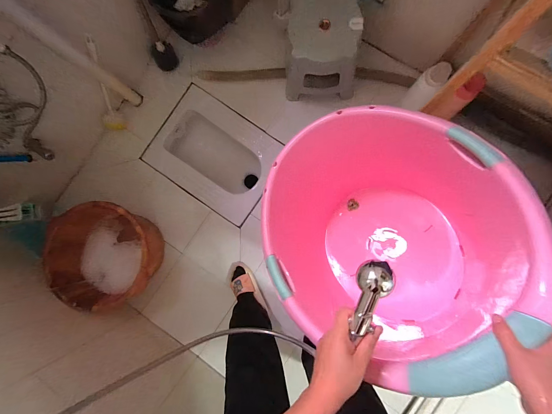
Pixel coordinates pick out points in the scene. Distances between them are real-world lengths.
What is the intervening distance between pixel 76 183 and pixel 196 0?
88.3 cm

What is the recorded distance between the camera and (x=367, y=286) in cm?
35.3

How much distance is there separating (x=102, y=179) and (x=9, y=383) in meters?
0.746

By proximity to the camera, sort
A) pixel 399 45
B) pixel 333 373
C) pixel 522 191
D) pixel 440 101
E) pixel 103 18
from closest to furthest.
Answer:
1. pixel 333 373
2. pixel 522 191
3. pixel 440 101
4. pixel 103 18
5. pixel 399 45

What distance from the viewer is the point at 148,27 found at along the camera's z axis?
100.2 centimetres

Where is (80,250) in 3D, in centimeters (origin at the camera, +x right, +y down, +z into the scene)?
(-74.0, 16.3, 98.3)

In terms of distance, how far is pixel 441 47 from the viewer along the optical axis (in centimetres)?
95.5

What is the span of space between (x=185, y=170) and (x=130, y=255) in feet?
1.399

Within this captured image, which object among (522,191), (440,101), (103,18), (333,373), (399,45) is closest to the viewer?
(333,373)

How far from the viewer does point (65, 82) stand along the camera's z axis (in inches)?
36.65

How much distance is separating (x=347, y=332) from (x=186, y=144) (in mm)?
1068

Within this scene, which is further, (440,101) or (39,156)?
(39,156)

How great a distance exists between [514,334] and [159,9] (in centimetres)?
134.4

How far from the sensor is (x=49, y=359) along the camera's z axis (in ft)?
2.331

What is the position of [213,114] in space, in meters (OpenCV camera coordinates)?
(-0.281, -0.416, 1.162)

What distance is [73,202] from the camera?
1.065 m

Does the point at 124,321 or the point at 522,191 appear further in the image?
the point at 124,321

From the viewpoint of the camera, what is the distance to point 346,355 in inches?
13.52

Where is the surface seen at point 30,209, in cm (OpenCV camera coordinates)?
(-73.4, 0.8, 77.3)

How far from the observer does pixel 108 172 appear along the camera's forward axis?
1128 millimetres

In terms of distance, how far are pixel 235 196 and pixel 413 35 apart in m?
0.934

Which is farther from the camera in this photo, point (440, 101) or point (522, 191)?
point (440, 101)

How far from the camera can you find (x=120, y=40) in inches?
38.85
